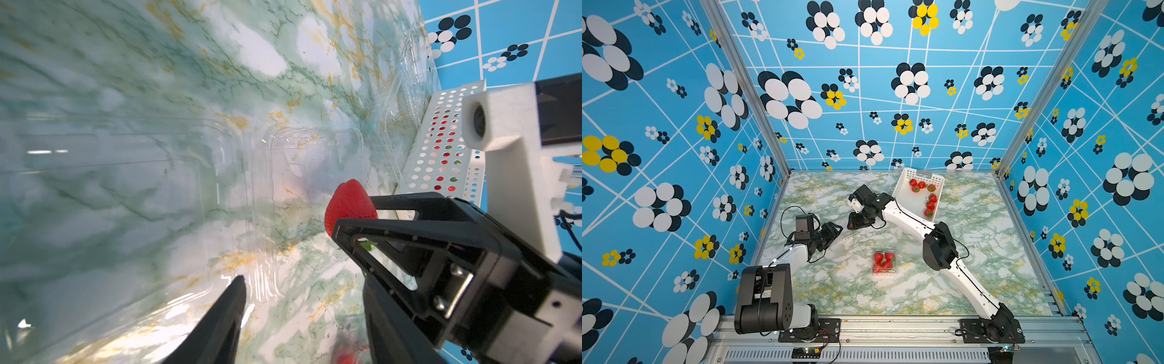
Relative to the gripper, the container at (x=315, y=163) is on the right.
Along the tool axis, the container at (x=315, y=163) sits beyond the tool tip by 10.1 cm.
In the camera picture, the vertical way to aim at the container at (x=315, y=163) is up.
